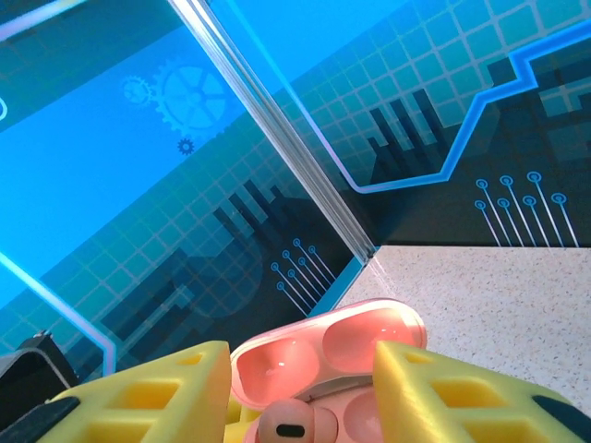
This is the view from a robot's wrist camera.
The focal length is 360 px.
The depth at the glossy charging case located at (315, 360) is 10 centimetres.
To point right at the coral earbud located at (290, 420), I need to shift 0 centimetres left and 2 centimetres down.
In the plane normal to the approach direction, the tool must move to align with the glossy charging case located at (315, 360) by 0 centimetres right and 1 centimetre down.
The depth at the coral earbud located at (290, 420) is 10 centimetres.
